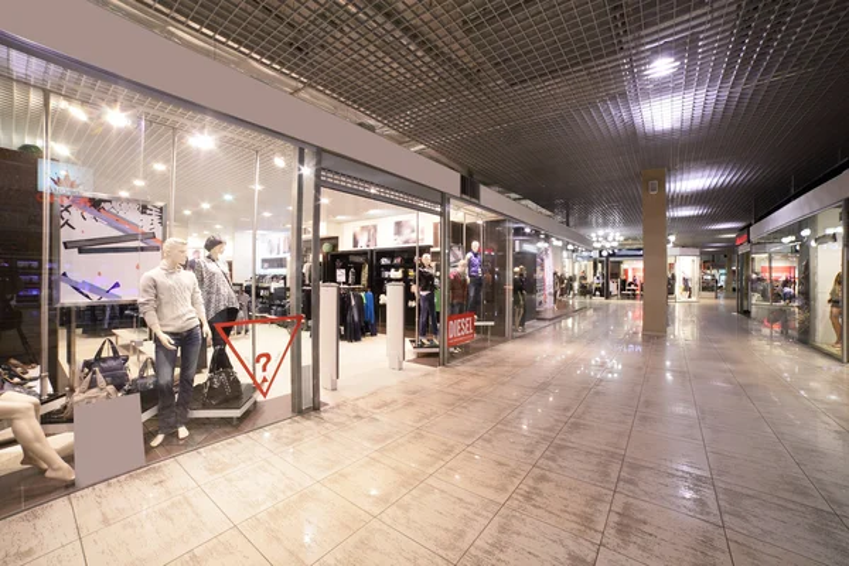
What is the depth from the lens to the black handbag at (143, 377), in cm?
315.0
